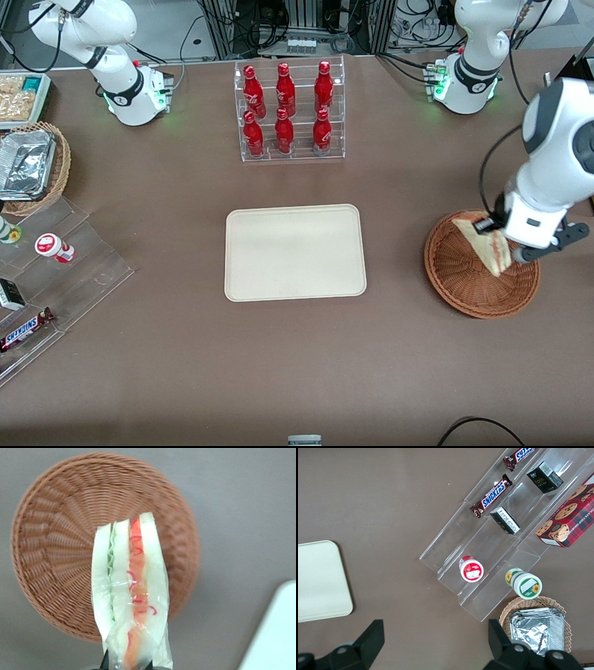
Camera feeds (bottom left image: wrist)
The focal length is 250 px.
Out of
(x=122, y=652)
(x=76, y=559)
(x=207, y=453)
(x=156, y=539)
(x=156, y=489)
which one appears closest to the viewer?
(x=122, y=652)

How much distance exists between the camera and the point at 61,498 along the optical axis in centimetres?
40.8

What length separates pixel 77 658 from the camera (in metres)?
0.469

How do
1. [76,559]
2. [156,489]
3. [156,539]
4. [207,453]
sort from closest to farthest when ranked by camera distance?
[156,539] → [156,489] → [207,453] → [76,559]

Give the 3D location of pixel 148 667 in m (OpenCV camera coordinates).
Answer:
(0.000, 0.055, 0.122)

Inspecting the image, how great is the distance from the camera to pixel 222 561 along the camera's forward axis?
0.423 metres

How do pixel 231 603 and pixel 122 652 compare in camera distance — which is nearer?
pixel 122 652

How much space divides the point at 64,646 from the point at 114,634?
38.4cm

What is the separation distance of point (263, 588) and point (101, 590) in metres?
0.357

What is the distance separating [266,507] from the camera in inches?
15.96

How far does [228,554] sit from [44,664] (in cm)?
40.6

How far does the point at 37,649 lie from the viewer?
0.471 m

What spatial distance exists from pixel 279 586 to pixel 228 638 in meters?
0.127

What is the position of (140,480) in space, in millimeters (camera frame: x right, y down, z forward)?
(-11, -115, 375)

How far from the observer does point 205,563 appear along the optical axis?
16.74 inches

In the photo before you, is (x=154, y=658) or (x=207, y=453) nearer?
(x=154, y=658)

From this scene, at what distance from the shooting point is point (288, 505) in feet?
1.322

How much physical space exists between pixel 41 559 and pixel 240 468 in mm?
359

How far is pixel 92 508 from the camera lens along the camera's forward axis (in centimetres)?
41.4

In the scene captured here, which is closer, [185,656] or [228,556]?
[228,556]

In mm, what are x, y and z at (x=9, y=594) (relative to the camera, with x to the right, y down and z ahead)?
(-258, 68, 458)

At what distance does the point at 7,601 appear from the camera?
461 millimetres

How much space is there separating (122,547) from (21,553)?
11.42 inches
